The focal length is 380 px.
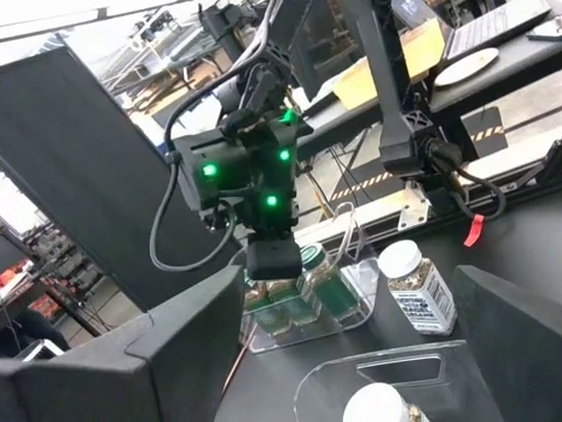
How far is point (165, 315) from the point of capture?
0.08 m

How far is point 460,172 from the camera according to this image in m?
0.53

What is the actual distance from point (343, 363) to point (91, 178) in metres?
1.52

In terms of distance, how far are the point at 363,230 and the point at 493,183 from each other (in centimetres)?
23.3

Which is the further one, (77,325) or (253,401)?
(77,325)

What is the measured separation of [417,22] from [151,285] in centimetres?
141.2

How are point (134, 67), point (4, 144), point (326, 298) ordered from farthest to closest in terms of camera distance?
point (134, 67) > point (4, 144) > point (326, 298)

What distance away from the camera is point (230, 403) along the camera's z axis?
540mm

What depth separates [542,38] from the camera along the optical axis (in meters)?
0.83

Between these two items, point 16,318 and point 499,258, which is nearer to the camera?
point 499,258

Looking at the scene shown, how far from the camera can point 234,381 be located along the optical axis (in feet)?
1.89

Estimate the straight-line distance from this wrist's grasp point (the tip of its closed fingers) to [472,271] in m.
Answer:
0.03

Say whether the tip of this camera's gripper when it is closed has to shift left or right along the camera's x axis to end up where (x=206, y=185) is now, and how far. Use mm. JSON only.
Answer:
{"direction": "left", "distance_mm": 95}

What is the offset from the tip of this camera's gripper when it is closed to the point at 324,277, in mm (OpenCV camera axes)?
(38, 67, 387)

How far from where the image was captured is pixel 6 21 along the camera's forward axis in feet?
9.45

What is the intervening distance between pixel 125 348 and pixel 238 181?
355mm

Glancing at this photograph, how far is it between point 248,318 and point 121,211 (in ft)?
4.01

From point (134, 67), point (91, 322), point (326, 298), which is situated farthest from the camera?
point (134, 67)

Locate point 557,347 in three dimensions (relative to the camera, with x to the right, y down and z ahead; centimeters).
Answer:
(4.9, 2.4, 6.2)

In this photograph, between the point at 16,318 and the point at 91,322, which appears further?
the point at 91,322

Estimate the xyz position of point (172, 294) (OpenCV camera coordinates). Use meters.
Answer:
(-0.475, 0.372, 1.726)

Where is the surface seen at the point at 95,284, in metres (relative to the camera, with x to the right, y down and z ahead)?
(-1.820, 0.724, 3.904)

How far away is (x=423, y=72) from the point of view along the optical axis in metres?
0.89

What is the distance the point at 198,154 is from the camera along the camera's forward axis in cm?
38.4

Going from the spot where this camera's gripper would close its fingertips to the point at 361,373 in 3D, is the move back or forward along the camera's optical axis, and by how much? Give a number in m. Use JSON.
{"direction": "forward", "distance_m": 0.201}

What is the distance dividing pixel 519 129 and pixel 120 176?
2.04 m

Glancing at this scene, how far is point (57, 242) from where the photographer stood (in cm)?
352.1
